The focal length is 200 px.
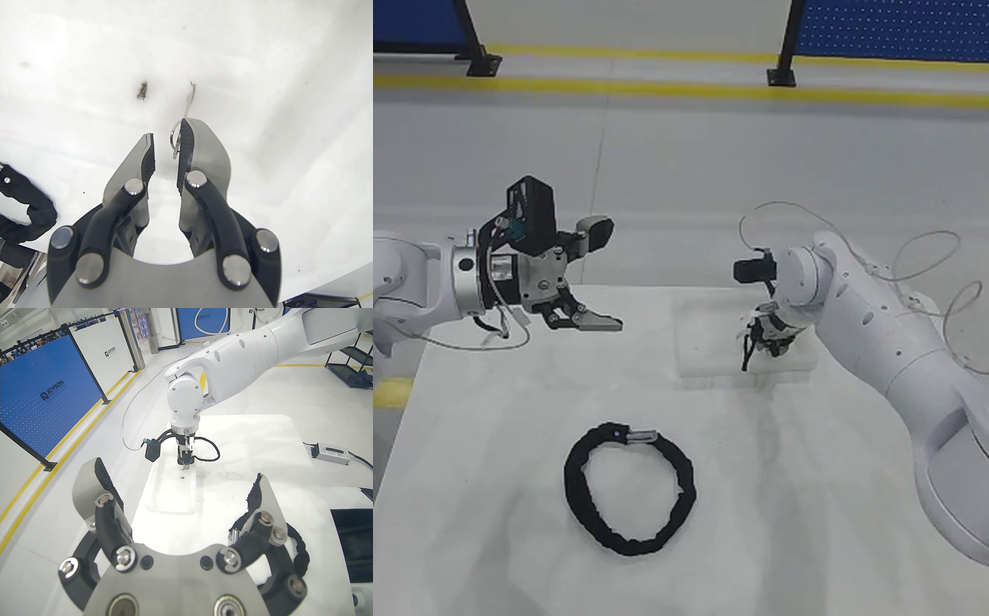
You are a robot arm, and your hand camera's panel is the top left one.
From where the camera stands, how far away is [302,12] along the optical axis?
0.12m

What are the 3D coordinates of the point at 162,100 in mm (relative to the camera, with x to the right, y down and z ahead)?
(-22, -46, 164)

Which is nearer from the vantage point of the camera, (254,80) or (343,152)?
(254,80)

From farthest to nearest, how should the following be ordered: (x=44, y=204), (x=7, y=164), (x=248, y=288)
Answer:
(x=44, y=204), (x=7, y=164), (x=248, y=288)

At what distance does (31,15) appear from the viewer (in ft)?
0.40

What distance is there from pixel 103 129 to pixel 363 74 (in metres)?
0.22

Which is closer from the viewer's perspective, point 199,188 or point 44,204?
point 199,188

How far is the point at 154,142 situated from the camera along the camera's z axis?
0.636 feet

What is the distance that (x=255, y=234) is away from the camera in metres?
0.08

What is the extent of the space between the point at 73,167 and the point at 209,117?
0.17m

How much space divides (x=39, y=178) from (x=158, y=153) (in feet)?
0.57

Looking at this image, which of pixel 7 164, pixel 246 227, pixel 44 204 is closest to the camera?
pixel 246 227

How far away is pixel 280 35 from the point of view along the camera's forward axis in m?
0.13

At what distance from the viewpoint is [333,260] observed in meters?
0.32

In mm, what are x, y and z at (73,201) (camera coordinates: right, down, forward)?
(-164, 69, 273)

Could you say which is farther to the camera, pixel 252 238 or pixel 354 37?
pixel 354 37

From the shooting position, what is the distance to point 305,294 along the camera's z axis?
2316 mm

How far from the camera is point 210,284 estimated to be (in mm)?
59

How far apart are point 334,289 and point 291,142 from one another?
9.801 feet

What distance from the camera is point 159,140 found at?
193mm

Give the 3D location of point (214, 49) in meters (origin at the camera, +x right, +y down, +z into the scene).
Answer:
(0.019, -0.075, 0.136)

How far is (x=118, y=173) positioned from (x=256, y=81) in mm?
122

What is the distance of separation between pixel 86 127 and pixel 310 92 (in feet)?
0.67
